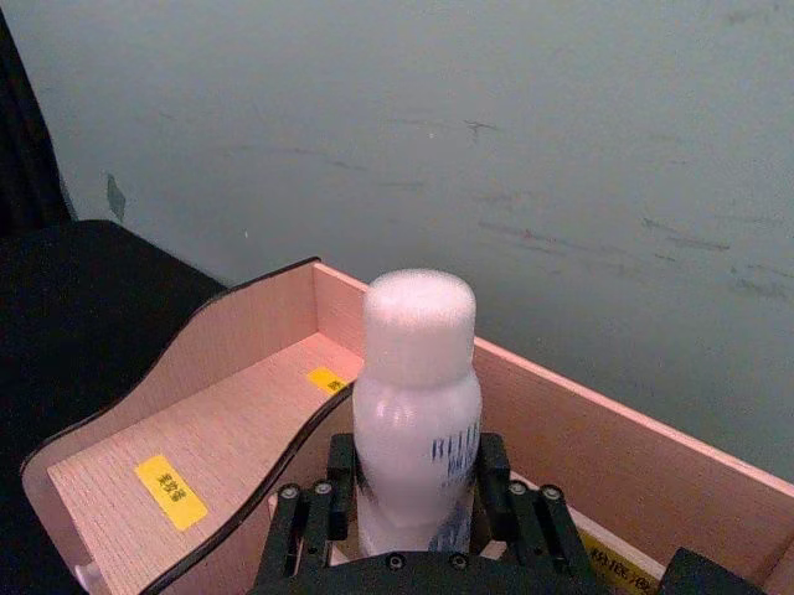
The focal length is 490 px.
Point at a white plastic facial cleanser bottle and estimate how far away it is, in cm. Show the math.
Location: (417, 371)
Opposite edges: (352, 412), (480, 412)
Size in pixels = 480 - 352 = 128 px
Real size ≈ 3.7 cm
Depth = focal length × real size / size in pixels = 490 × 3.7 / 128 = 14.2 cm
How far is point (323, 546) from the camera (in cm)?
11.8
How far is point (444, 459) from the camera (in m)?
0.139
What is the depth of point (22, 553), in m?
0.289
